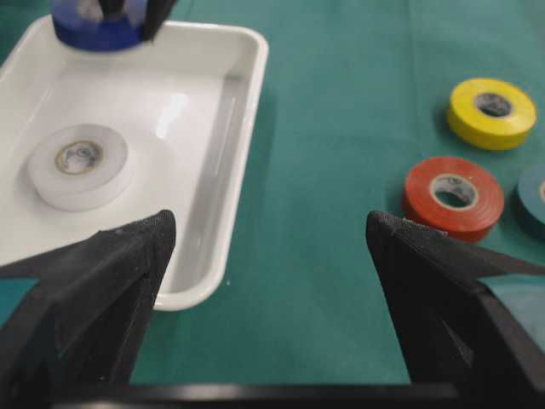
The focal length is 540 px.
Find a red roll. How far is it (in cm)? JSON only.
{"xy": [453, 196], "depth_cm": 43.3}
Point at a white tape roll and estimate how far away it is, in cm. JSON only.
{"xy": [80, 168], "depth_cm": 42.6}
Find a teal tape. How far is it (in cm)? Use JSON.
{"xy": [530, 189], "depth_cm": 42.2}
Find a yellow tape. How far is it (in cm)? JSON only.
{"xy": [490, 114], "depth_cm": 50.3}
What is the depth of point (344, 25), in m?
0.582
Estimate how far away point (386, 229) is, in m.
0.146
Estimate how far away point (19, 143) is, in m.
0.462
